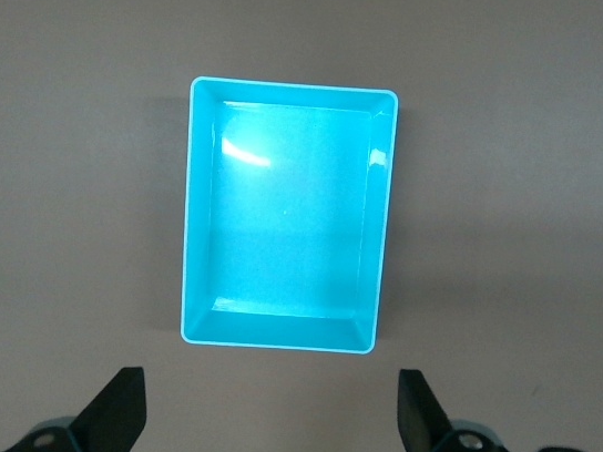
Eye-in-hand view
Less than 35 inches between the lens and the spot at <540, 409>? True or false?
true

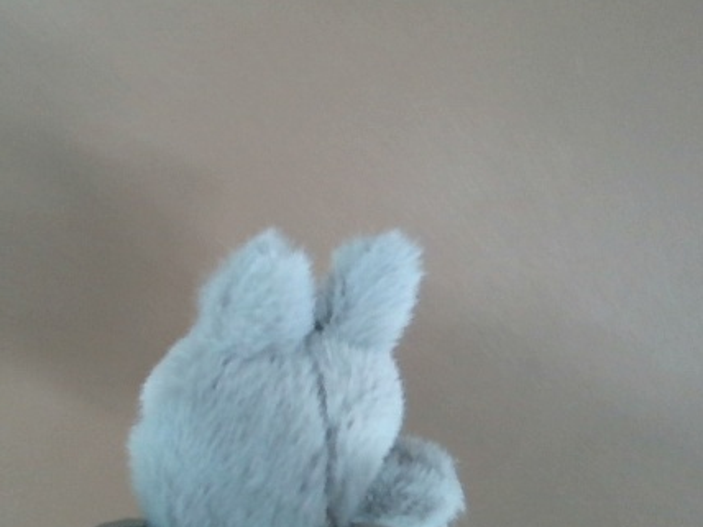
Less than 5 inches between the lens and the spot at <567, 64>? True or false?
false

